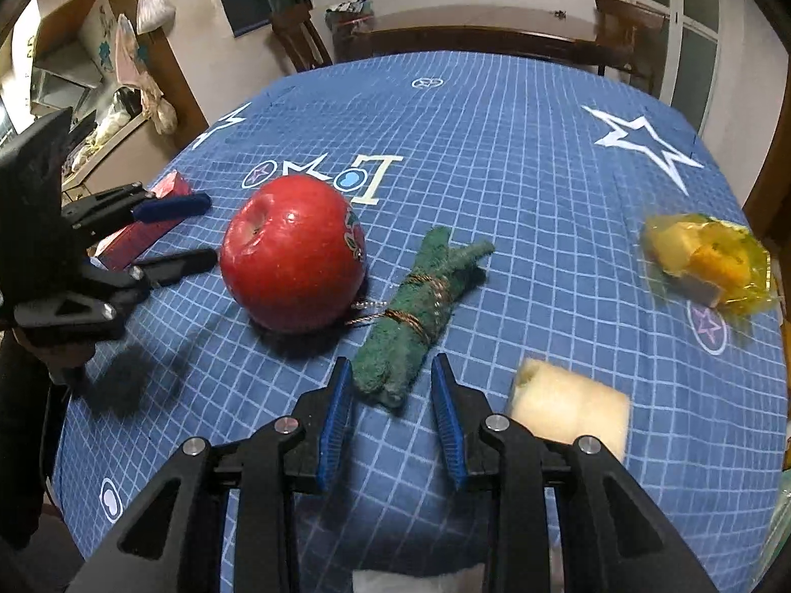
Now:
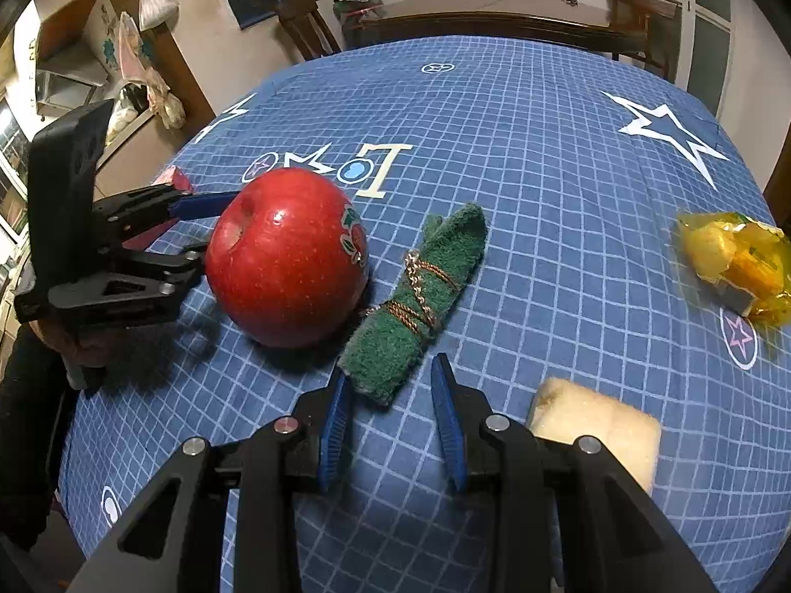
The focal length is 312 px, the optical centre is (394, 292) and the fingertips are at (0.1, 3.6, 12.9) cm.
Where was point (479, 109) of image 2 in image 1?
[465, 124]
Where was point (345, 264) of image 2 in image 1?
[348, 258]
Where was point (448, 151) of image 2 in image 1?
[436, 162]
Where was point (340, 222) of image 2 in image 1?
[344, 223]
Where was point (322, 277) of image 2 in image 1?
[330, 268]
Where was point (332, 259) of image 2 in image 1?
[338, 253]
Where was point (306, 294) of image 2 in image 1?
[315, 283]
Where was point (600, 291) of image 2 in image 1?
[572, 285]
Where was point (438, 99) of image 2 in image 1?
[427, 113]
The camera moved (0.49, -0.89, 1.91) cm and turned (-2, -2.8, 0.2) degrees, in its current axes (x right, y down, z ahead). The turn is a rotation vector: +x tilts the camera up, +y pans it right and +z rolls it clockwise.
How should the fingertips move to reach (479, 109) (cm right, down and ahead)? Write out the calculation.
In image 1: (465, 124)
Lens distortion: too large to triangulate
Depth ≈ 23.3 cm
Right of the camera ≈ 7.5 cm
Down from the camera ≈ -16.1 cm
Offset = (right, down, depth) − fingertips = (7.5, -16.1, 23.3) − (0.1, 3.6, 12.9) = (7.4, -19.7, 10.4) cm
Between the fingers? no
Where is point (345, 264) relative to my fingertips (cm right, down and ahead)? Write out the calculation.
In image 1: (348, 258)
Lens distortion: small
Without the rotation = (348, 258) rotated by (2, 2.8, -0.2) degrees = (363, 247)
Disparity in x = 363 − 345 = 18 px
Pixels from centre = 363 − 394 = -31 px
Depth = (focal length × move right − pixels from centre × move ahead) ÷ disparity = (312 × 0.49 − (-31) × 1.91) ÷ 18 = (152.88 − (-59.21)) ÷ 18 = 212.09 ÷ 18 = 11.8 cm
Right of the camera = (x − centre x) × depth ÷ focal length = (345 − 394) × 11.8 ÷ 312 = -1.9 cm
Down from the camera = (y − centre y) × depth ÷ focal length = (264 − 292) × 11.8 ÷ 312 = -1.1 cm
Offset = (right, down, depth) − fingertips = (-1.9, -1.1, 11.8) − (0.1, 3.6, 12.9) = (-2.0, -4.7, -1.1) cm
Between the fingers? no
